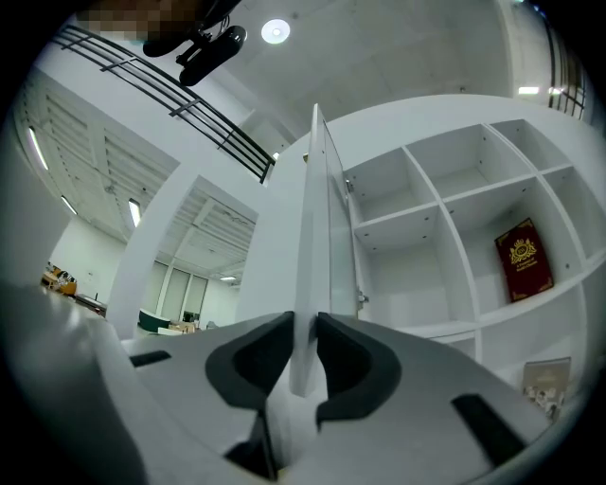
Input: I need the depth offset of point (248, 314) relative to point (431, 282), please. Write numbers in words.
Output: Sixty centimetres.
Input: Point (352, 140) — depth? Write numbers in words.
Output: One hundred fourteen centimetres.
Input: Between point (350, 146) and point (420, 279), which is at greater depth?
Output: Point (350, 146).
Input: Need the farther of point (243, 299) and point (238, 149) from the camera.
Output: Point (238, 149).
